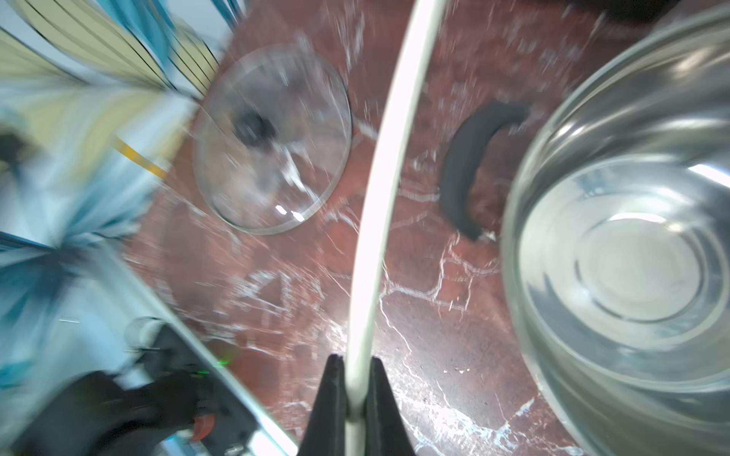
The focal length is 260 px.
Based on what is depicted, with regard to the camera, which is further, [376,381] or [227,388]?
[227,388]

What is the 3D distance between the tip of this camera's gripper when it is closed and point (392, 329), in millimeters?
205

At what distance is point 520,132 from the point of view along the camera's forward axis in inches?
10.83

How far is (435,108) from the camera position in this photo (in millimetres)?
308

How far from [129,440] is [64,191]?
0.357 metres

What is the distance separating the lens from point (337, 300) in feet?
1.024

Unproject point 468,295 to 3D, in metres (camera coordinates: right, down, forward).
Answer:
(0.116, 0.070, 0.269)

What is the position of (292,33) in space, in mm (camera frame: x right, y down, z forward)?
(-101, -272, 392)

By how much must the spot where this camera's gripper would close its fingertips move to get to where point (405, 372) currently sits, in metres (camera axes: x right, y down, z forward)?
(0.051, 0.100, 0.182)

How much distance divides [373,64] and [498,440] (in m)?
0.418

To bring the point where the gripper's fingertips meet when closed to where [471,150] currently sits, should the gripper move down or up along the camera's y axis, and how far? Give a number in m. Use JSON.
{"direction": "up", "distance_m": 0.095}

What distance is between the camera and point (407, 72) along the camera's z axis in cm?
6.3

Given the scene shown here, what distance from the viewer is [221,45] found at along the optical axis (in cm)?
46.5

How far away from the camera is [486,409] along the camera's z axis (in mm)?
250

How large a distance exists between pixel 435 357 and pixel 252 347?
0.765 feet

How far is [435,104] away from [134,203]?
530 millimetres

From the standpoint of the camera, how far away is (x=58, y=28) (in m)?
0.308

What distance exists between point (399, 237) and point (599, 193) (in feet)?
0.640

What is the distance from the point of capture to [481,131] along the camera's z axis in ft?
0.552

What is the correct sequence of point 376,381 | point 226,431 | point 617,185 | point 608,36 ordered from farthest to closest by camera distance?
point 226,431
point 608,36
point 617,185
point 376,381

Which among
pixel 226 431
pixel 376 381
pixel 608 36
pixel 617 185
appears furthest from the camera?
pixel 226 431

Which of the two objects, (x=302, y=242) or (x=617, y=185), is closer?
(x=617, y=185)

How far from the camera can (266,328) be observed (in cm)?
33.7

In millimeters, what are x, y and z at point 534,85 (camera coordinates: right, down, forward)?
(191, -140, 277)

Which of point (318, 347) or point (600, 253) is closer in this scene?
point (600, 253)

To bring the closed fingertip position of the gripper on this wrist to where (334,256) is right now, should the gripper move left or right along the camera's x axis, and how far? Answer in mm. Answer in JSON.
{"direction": "left", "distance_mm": 31}

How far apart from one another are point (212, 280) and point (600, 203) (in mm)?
473
